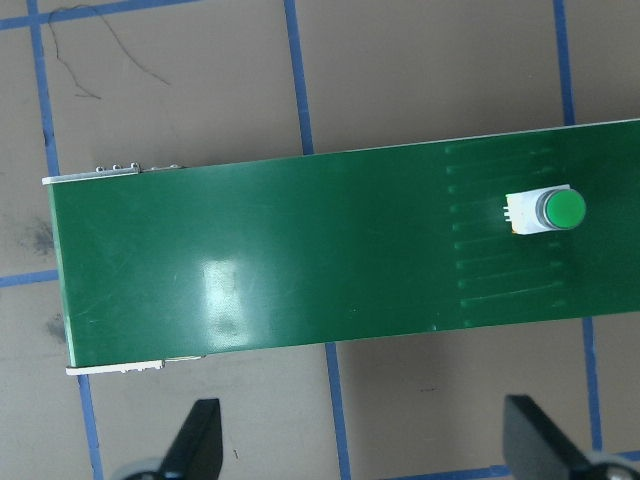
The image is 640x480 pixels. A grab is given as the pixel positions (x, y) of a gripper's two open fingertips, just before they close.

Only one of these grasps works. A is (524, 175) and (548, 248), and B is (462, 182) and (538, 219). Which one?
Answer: A

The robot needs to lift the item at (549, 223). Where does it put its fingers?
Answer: [[505, 191], [581, 229]]

